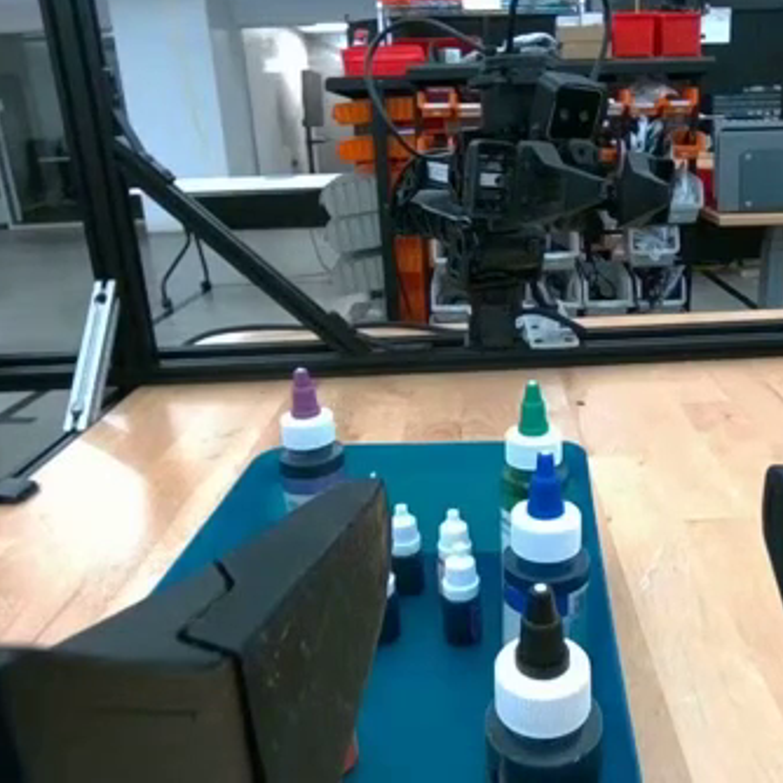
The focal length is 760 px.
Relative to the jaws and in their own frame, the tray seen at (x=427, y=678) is five centimetres to the left, twenty centimetres down and eighteen centimetres forward.
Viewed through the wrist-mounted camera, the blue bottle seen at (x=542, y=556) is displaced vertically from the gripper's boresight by eleven centimetres down.
